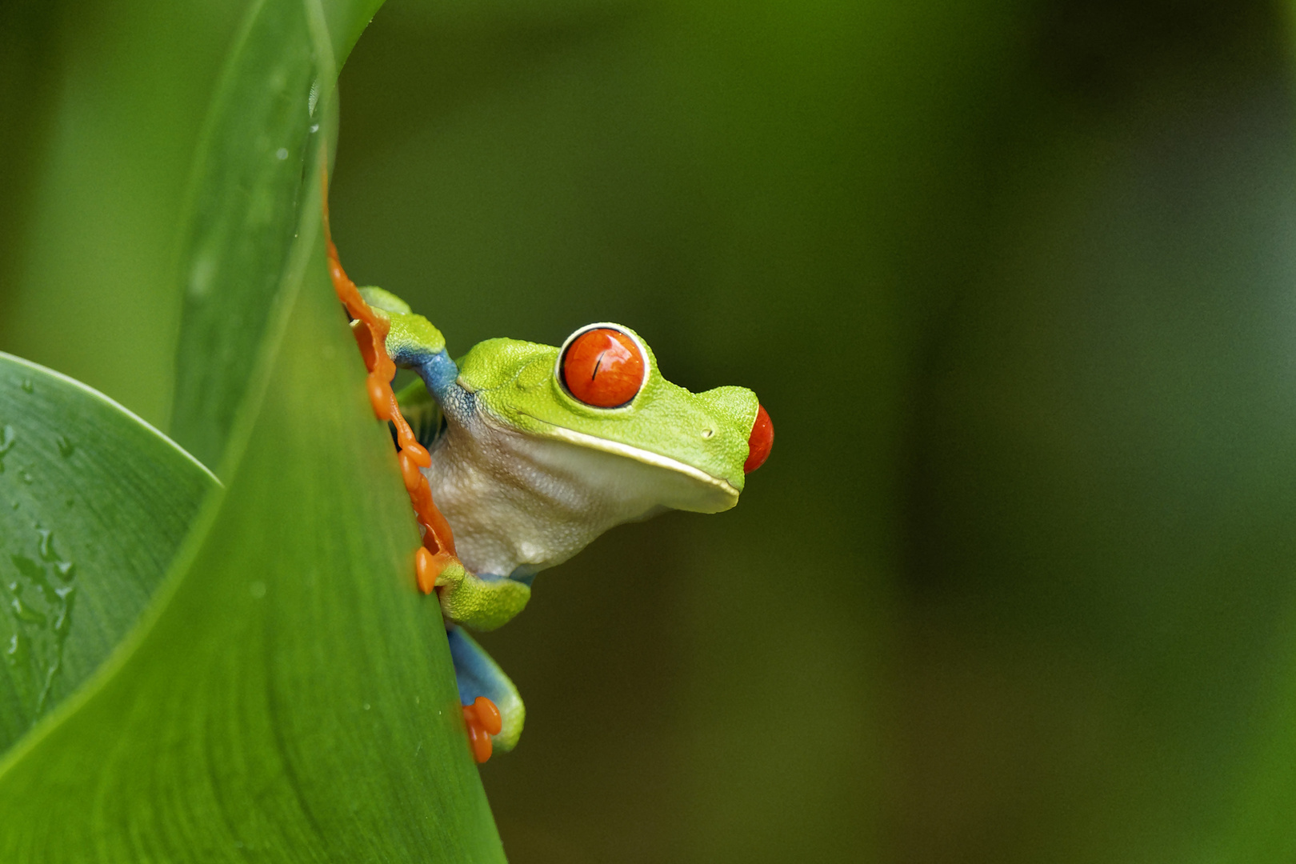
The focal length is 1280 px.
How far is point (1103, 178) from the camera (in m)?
0.13
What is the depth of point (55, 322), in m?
0.10
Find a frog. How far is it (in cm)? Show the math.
Position in the image: (554, 469)
Opposite edges: (441, 609), (651, 353)
Apparent size = sqrt((651 - 441)**2 + (609 - 353)**2) = 331 px
Real size ~ 2.5 cm
Depth = focal length * real size / apparent size = 1280 * 2.5 / 331 = 9.7 cm
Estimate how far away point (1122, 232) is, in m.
0.13
